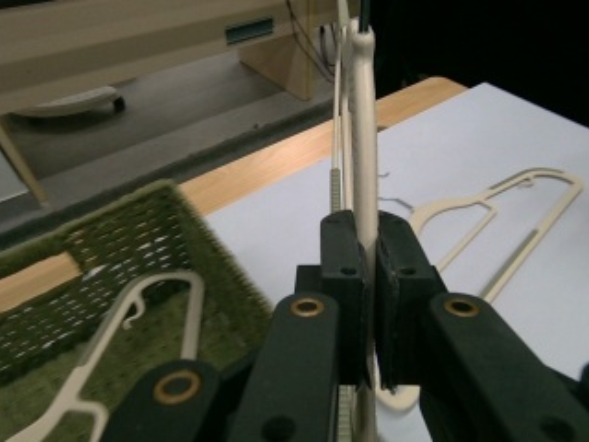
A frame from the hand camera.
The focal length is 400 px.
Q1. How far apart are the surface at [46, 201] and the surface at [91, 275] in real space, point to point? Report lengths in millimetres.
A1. It's about 1273 millimetres.

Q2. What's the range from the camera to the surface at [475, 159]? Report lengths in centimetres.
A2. It's 54.9 centimetres away.

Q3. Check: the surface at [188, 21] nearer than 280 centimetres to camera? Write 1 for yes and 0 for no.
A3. 1

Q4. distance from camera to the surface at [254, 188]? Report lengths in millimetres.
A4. It's about 544 millimetres away.

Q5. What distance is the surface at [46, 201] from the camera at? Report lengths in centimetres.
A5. I'd estimate 140.8 centimetres.

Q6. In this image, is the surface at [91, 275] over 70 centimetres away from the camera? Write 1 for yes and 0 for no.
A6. 0

